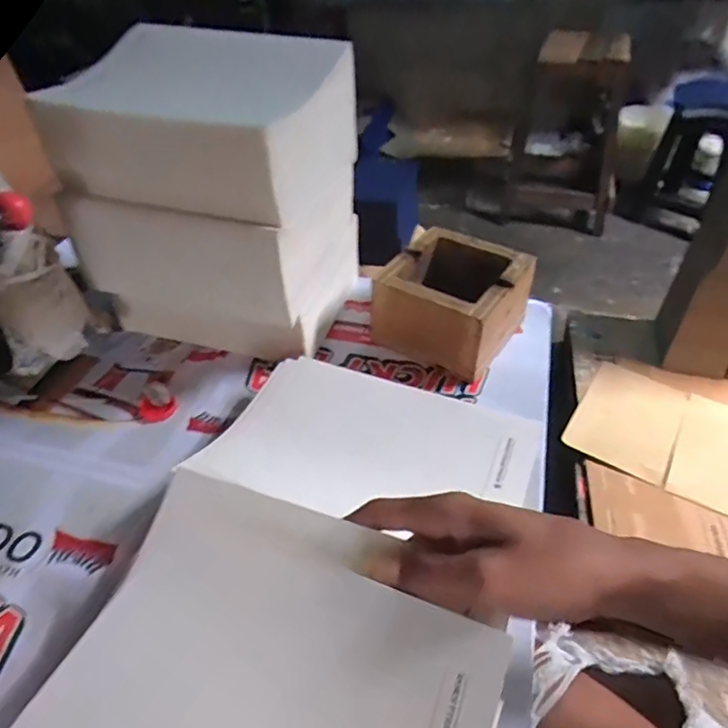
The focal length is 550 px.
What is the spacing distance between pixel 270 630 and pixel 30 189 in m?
0.429

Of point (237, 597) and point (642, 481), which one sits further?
point (642, 481)

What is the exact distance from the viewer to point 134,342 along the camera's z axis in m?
0.585

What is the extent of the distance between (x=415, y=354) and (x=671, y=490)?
2.929ft

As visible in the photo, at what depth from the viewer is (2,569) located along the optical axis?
396 mm

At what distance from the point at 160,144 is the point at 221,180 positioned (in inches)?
2.06

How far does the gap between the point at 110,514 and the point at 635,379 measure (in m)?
1.333

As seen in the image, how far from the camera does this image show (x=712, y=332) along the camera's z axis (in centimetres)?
141.4

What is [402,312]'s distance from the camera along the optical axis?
530 millimetres

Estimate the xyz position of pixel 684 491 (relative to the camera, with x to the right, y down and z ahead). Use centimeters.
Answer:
(67.7, 27.0, 116.0)

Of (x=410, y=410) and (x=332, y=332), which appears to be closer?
(x=410, y=410)

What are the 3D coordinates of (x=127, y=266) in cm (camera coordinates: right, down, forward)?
(-22.7, -9.3, 52.8)

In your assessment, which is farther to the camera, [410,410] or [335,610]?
[410,410]

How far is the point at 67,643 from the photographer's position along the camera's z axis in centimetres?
36.1

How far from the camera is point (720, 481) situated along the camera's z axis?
120.3 centimetres

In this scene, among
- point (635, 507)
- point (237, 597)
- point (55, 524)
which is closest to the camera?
point (237, 597)

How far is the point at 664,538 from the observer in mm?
1135

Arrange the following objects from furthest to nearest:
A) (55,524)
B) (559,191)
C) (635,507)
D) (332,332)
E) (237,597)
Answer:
1. (559,191)
2. (635,507)
3. (332,332)
4. (55,524)
5. (237,597)

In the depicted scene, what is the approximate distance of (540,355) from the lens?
0.568 meters

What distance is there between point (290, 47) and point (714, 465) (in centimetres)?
123.8

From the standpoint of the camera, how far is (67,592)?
0.385 meters

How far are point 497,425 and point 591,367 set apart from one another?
3.747 feet

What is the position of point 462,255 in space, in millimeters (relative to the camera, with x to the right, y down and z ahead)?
(103, -115, 579)
